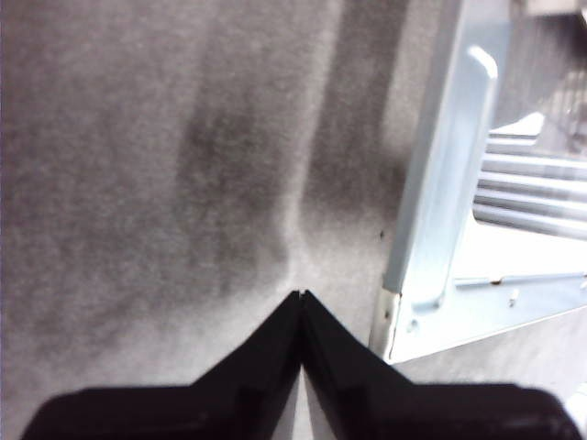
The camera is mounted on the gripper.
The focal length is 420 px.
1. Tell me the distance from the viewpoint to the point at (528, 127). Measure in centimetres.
25.7 cm
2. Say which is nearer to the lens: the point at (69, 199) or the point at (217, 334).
The point at (69, 199)
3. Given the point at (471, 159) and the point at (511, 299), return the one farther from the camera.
The point at (511, 299)
